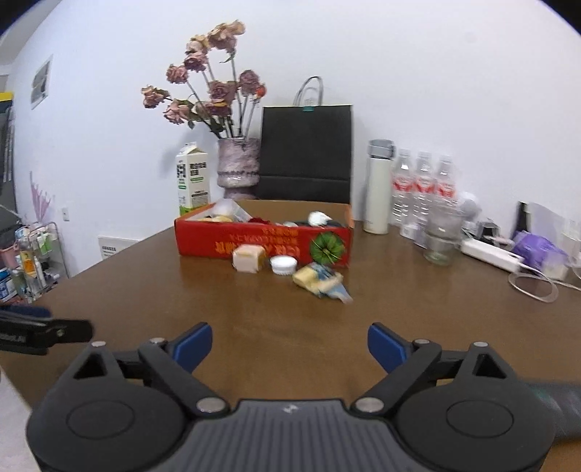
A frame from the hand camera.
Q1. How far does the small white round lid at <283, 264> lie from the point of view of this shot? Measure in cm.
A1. 42.7cm

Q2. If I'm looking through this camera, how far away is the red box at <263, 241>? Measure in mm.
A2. 454mm

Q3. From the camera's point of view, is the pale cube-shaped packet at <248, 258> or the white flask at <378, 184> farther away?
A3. The white flask

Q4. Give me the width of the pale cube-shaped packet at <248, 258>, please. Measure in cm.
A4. 5.1cm

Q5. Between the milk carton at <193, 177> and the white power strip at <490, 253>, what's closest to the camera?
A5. The white power strip

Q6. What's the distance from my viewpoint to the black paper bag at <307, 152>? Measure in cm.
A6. 66.3cm

